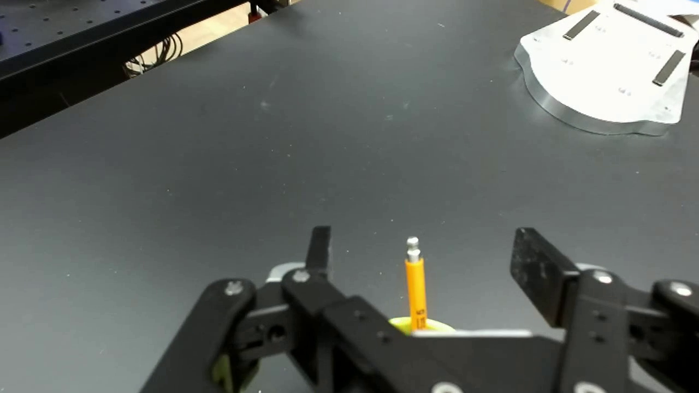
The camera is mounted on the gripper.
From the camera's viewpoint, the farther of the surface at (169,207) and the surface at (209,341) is the surface at (169,207).
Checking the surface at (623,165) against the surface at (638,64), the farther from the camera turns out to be the surface at (638,64).
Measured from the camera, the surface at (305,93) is 422 mm away.
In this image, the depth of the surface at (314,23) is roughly 495 mm.
